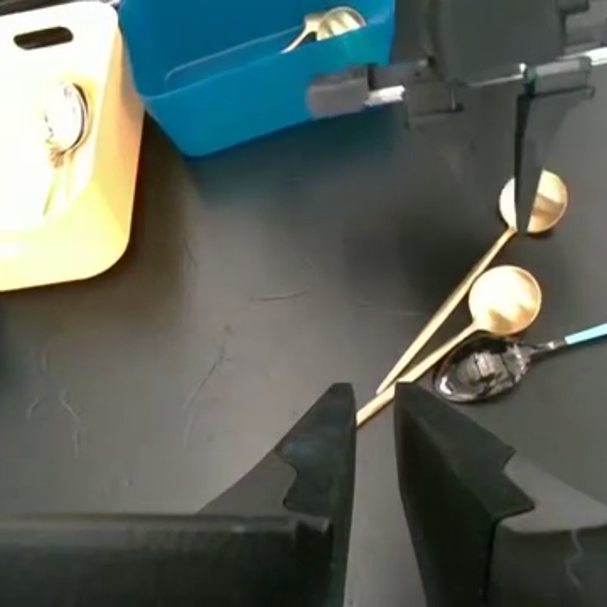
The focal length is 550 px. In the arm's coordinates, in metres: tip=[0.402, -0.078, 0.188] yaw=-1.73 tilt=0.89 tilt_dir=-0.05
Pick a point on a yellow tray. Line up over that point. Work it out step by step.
Yellow tray: pixel (14, 233)
Where the gripper would land: (396, 538)
Error right in the image ≈ -0.211 m
Error up in the image ≈ 0.163 m
Image right, in the arm's axes = (cos(yaw), sin(yaw)) = (cos(-1.73), sin(-1.73)) = (-0.159, -0.987)
Image up, in the arm's axes = (-sin(yaw), cos(yaw)) = (0.987, -0.159)
Move = error right · image right + error up · image up = -0.211 · (-0.159, -0.987) + 0.163 · (0.987, -0.159) = (0.194, 0.182) m
Target = tip + move = (0.402, -0.078) + (0.194, 0.182) = (0.596, 0.104) m
Distance to move = √(0.194² + 0.182²) = 0.266 m
Lined up before moving (within 0.02 m)? 0.266 ≥ 0.02, so no
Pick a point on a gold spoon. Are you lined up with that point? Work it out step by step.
Gold spoon: pixel (504, 295)
Where the gripper would land: (396, 538)
Error right in the image ≈ 0.070 m
Error up in the image ≈ 0.123 m
Image right, in the arm's axes = (cos(yaw), sin(yaw)) = (cos(-1.73), sin(-1.73)) = (-0.159, -0.987)
Image up, in the arm's axes = (-sin(yaw), cos(yaw)) = (0.987, -0.159)
Move = error right · image right + error up · image up = 0.070 · (-0.159, -0.987) + 0.123 · (0.987, -0.159) = (0.110, -0.089) m
Target = tip + move = (0.402, -0.078) + (0.110, -0.089) = (0.512, -0.167) m
Distance to move = √(0.110² + (-0.089)²) = 0.141 m
Lined up (within 0.02 m)? 0.141 ≥ 0.02, so no
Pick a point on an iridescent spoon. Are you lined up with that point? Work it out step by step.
Iridescent spoon: pixel (486, 368)
Where the gripper would land: (396, 538)
Error right in the image ≈ 0.056 m
Error up in the image ≈ 0.086 m
Image right, in the arm's axes = (cos(yaw), sin(yaw)) = (cos(-1.73), sin(-1.73)) = (-0.159, -0.987)
Image up, in the arm's axes = (-sin(yaw), cos(yaw)) = (0.987, -0.159)
Move = error right · image right + error up · image up = 0.056 · (-0.159, -0.987) + 0.086 · (0.987, -0.159) = (0.076, -0.069) m
Target = tip + move = (0.402, -0.078) + (0.076, -0.069) = (0.478, -0.147) m
Distance to move = √(0.076² + (-0.069)²) = 0.103 m
Lined up (within 0.02 m)? 0.103 ≥ 0.02, so no
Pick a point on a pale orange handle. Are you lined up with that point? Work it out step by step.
Pale orange handle: pixel (459, 294)
Where the gripper would land: (396, 538)
Error right in the image ≈ 0.047 m
Error up in the image ≈ 0.134 m
Image right, in the arm's axes = (cos(yaw), sin(yaw)) = (cos(-1.73), sin(-1.73)) = (-0.159, -0.987)
Image up, in the arm's axes = (-sin(yaw), cos(yaw)) = (0.987, -0.159)
Move = error right · image right + error up · image up = 0.047 · (-0.159, -0.987) + 0.134 · (0.987, -0.159) = (0.125, -0.068) m
Target = tip + move = (0.402, -0.078) + (0.125, -0.068) = (0.527, -0.146) m
Distance to move = √(0.125² + (-0.068)²) = 0.142 m
Lined up (within 0.02 m)? 0.142 ≥ 0.02, so no
